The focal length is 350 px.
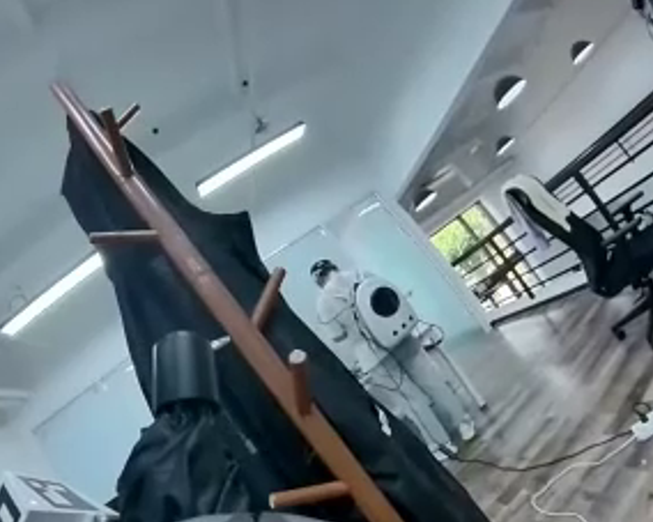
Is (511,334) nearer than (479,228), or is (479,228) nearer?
(511,334)

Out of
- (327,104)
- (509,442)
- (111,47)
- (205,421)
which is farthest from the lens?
(327,104)

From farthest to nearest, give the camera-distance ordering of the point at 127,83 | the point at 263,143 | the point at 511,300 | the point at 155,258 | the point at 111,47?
1. the point at 511,300
2. the point at 263,143
3. the point at 127,83
4. the point at 111,47
5. the point at 155,258

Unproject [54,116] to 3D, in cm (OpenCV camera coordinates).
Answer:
(-208.9, -129.6, 230.2)

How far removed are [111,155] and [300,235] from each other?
3882mm

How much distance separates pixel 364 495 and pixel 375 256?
4.108m

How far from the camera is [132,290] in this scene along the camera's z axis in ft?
1.498

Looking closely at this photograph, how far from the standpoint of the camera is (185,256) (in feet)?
1.340

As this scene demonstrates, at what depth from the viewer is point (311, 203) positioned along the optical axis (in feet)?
15.007

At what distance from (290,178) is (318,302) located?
2710 mm

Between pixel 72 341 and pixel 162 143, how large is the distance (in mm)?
2528

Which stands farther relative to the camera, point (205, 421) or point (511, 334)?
point (511, 334)

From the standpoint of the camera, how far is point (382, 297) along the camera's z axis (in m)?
2.189

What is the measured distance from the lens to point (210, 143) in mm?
3833

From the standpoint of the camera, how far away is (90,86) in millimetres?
2402

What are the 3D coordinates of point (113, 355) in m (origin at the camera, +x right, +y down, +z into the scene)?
(-2.393, 0.981, 3.358)

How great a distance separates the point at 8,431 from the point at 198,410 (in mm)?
4704

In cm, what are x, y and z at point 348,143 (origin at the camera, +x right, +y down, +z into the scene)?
(32.4, -166.1, 505.0)

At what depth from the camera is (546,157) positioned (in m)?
4.770

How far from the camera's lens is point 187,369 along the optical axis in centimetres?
18.2

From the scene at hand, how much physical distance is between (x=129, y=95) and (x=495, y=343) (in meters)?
4.325

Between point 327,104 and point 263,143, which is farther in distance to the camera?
point 327,104

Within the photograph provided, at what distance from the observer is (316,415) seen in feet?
1.173
